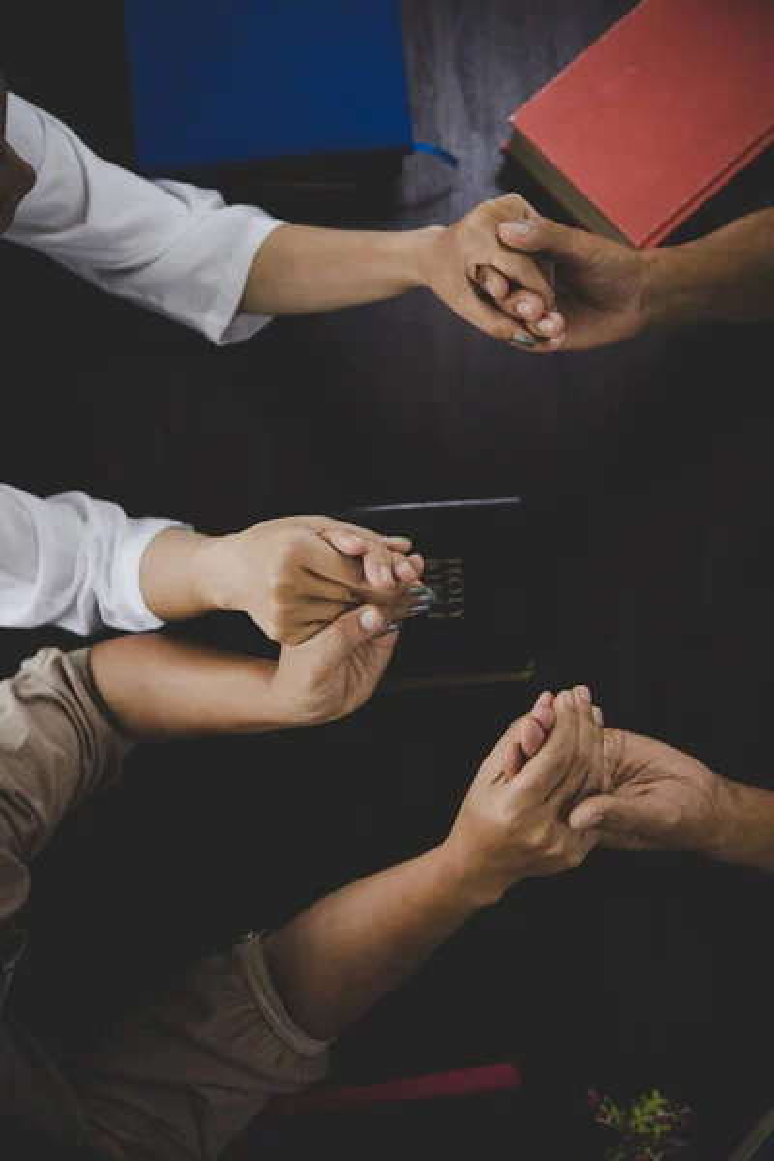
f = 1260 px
pixel (x=728, y=929) depth estimate: 99cm
the book cover at pixel (x=463, y=591) depth value: 95cm
pixel (x=109, y=827) depth (from camera): 100cm
